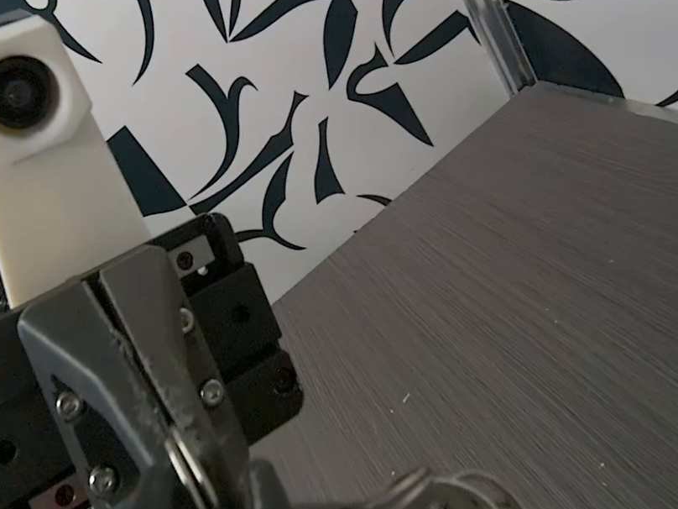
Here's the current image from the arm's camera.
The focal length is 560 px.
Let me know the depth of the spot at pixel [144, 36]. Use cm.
About 63.3 centimetres
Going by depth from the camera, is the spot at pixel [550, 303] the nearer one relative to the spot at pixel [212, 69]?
Yes
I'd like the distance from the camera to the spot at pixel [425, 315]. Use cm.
About 63.7 centimetres
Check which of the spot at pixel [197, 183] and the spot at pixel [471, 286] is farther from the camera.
The spot at pixel [197, 183]
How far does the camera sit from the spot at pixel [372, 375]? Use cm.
About 61.7 centimetres
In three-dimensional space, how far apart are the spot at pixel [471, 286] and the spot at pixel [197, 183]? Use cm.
About 35.7 centimetres
